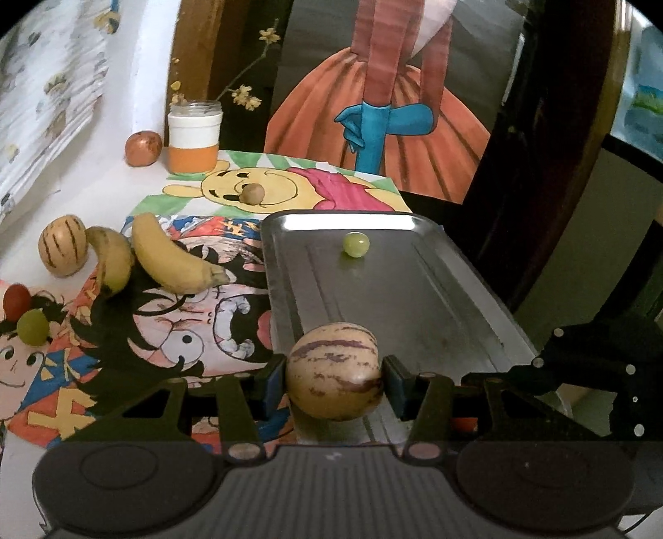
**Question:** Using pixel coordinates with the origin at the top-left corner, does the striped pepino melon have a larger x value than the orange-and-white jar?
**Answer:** yes

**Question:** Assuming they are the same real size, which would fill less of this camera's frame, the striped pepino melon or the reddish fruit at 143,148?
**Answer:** the reddish fruit

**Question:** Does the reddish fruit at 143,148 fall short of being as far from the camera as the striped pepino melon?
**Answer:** no

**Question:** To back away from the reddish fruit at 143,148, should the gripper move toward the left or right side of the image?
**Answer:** right

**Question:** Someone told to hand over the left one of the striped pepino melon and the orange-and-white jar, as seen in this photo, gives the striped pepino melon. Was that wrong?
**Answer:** yes

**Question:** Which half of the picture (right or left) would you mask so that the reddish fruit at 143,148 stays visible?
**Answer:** right

